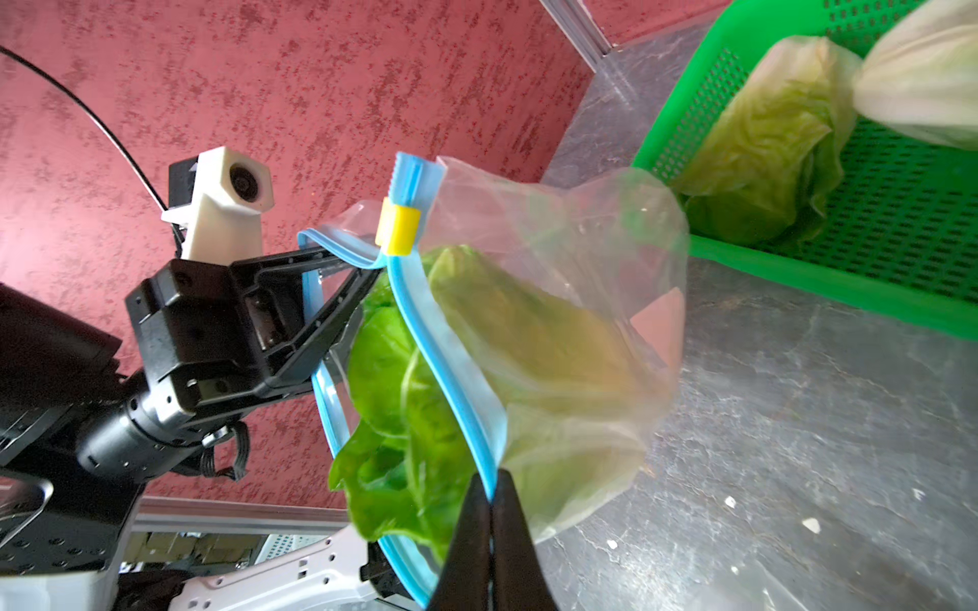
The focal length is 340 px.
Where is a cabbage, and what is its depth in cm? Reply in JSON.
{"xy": [762, 174], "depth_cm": 24.7}
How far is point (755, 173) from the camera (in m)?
0.25
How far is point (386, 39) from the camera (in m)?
0.51
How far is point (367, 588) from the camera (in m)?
0.34
